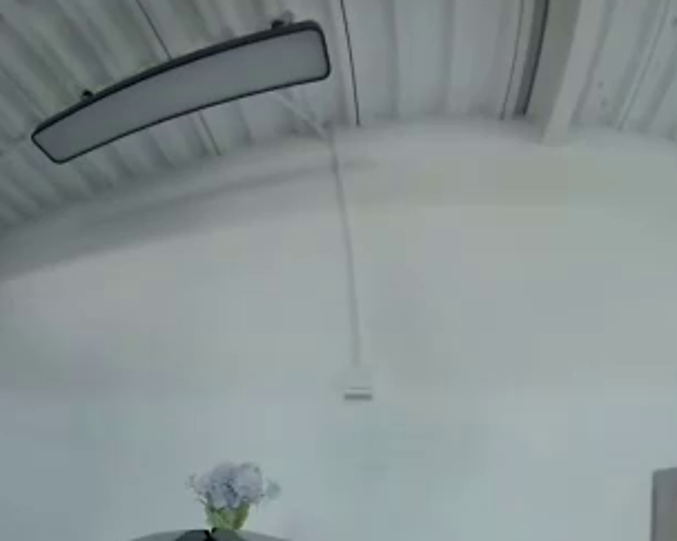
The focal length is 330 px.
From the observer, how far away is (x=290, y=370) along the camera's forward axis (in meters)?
1.108

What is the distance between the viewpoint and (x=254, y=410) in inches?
40.60

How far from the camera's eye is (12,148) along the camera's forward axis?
1331mm

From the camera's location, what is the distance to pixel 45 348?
119.5 centimetres

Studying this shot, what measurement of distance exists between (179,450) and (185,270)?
2.552 ft

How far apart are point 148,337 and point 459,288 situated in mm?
1213

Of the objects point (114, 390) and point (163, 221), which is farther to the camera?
point (163, 221)

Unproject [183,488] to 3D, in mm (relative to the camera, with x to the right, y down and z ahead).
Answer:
(-480, 726, 874)

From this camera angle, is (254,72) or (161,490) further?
(254,72)

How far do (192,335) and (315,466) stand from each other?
68.0 centimetres

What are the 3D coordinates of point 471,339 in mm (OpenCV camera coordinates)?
(447, 210, 1150)

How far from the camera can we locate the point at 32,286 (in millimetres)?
1429

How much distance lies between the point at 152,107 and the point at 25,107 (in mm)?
881

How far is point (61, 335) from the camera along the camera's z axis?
1234 mm

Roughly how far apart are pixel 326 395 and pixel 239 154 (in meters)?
1.325

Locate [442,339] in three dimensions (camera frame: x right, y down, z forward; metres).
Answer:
(0.349, 0.215, 1.152)

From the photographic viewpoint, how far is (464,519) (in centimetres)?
84.3

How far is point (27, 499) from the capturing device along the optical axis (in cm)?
77.9

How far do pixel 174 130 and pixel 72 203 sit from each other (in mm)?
917

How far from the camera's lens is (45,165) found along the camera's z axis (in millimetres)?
1511

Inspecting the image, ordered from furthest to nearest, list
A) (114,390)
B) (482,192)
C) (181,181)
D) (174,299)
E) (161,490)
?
(181,181) > (482,192) > (174,299) > (114,390) > (161,490)

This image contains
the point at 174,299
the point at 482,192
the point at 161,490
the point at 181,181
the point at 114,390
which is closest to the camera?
the point at 161,490

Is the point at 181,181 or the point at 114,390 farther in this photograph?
the point at 181,181
